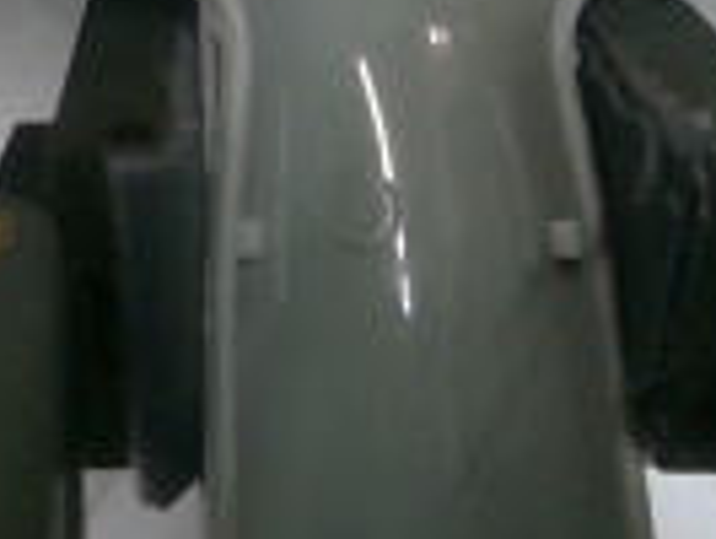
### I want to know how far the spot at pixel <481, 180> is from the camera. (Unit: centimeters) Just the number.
9

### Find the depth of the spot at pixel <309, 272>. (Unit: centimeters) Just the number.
9

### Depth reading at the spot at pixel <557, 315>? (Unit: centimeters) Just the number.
9

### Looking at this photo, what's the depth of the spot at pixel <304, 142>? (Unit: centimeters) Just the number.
9

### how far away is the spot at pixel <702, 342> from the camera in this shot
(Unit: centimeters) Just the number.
8

